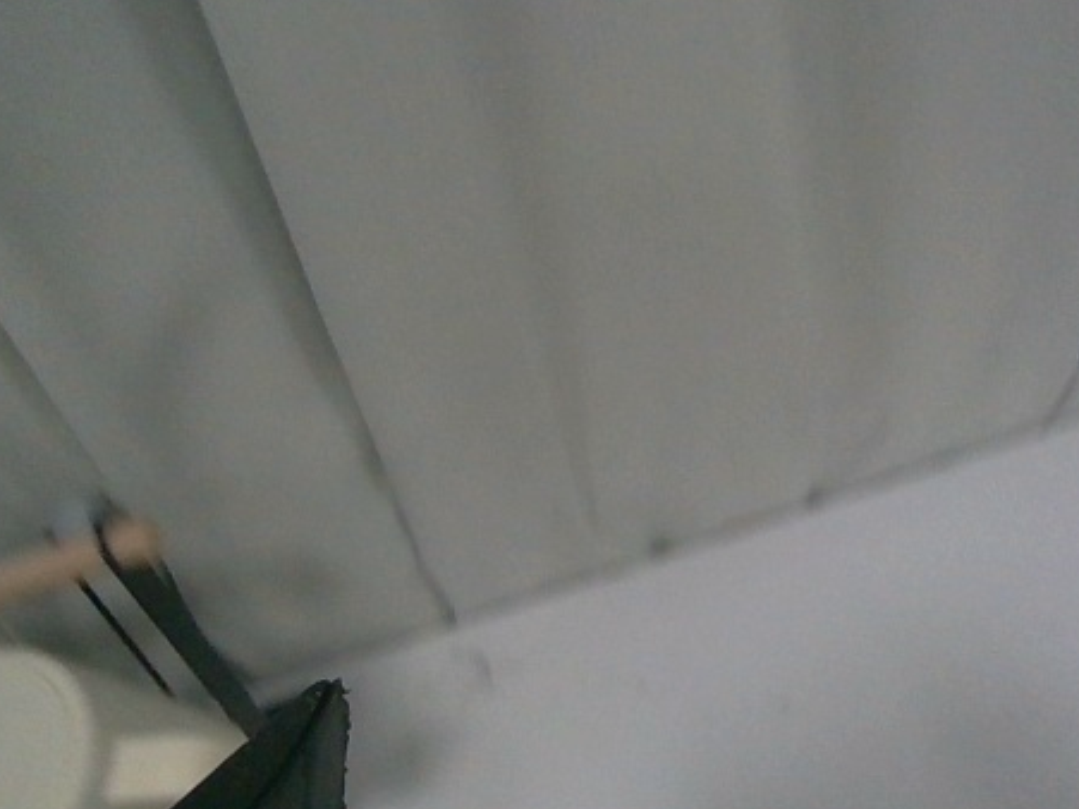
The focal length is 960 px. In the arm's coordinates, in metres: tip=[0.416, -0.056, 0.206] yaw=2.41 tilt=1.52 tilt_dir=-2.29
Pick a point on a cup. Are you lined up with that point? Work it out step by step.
Cup: at (13, 771)
Spot straight below the gripper: below the picture
Gap right in the picture ~ -0.213 m
Gap up in the picture ~ 0.112 m
Picture right, in the arm's axes = (cos(yaw), sin(yaw)) = (cos(2.41), sin(2.41)) = (-0.744, 0.668)
Picture up, in the arm's axes = (-sin(yaw), cos(yaw)) = (-0.668, -0.744)
Move = gap right * picture right + gap up * picture up = -0.213 * (-0.744, 0.668) + 0.112 * (-0.668, -0.744) = (0.084, -0.226) m
Target = tip + move = (0.416, -0.056) + (0.084, -0.226) = (0.500, -0.282) m
Distance to move = sqrt(0.084**2 + (-0.226)**2) = 0.241 m
Lined up (within 0.02 m)? 0.241 >= 0.02, so no
